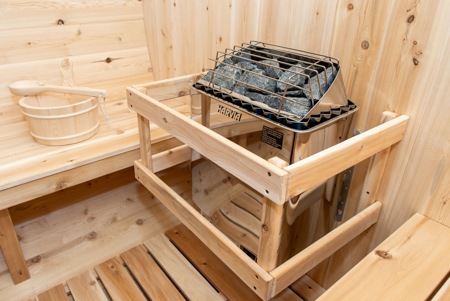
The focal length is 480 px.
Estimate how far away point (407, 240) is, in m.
1.300
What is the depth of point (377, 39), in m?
1.353
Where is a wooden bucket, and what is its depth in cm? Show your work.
Pixel: (60, 117)
Endpoints: (22, 112), (99, 121)
Size in the image = sqrt((99 - 22)**2 + (121 - 112)**2) = 78 px
Actual size ~ 27.8 cm
Distance = focal length * actual size / size in the image = 480 * 27.8 / 78 = 171.1 cm
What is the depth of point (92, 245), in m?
2.034
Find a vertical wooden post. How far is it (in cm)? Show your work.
Pixel: (270, 228)
Endpoints: (266, 270), (278, 158)
Size in the image = sqrt((278 - 266)**2 + (270 - 158)**2) = 113 px
Actual size ~ 27.3 cm
Distance = focal length * actual size / size in the image = 480 * 27.3 / 113 = 116.0 cm
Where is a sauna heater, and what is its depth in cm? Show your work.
Pixel: (266, 127)
Endpoints: (223, 232), (299, 50)
Size in the image = sqrt((299 - 223)**2 + (232 - 50)**2) = 197 px
Actual size ~ 55.6 cm
Distance = focal length * actual size / size in the image = 480 * 55.6 / 197 = 135.5 cm
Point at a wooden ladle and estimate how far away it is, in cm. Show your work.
Pixel: (45, 87)
Endpoints: (9, 86), (108, 94)
Size in the image = sqrt((108 - 9)**2 + (94 - 86)**2) = 99 px
Actual size ~ 37.4 cm
Distance = focal length * actual size / size in the image = 480 * 37.4 / 99 = 181.3 cm
